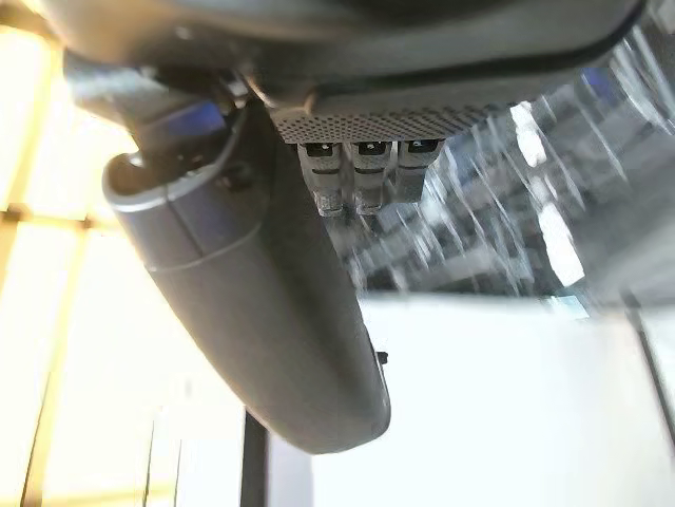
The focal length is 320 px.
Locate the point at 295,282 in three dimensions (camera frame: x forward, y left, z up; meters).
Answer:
(0.061, 0.008, -0.003)

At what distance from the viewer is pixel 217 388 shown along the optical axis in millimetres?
279

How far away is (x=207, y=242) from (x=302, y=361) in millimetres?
32

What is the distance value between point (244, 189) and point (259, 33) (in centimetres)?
2.1

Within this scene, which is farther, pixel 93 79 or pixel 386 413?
pixel 386 413

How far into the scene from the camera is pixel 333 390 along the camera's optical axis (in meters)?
0.074

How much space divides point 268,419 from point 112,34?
0.077m

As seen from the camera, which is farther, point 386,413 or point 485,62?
point 386,413

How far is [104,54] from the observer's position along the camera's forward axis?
0.045 meters

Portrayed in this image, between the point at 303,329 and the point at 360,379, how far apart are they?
2.6 cm

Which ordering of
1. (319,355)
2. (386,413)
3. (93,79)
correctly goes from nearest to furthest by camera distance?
(93,79) < (319,355) < (386,413)

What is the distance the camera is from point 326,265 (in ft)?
0.220

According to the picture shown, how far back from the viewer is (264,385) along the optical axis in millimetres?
68

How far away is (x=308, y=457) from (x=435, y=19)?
1.144 feet

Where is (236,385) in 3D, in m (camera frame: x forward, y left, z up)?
(0.069, 0.022, -0.026)

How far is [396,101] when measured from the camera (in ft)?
0.209

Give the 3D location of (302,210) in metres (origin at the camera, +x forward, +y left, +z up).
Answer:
(0.062, 0.007, 0.010)

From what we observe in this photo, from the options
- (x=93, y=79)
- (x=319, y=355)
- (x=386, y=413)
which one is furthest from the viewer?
(x=386, y=413)

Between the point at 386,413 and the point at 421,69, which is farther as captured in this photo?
the point at 386,413

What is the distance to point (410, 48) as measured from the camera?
4.8 centimetres

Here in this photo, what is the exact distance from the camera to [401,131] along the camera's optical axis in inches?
3.26

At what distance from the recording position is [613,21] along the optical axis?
4.8cm
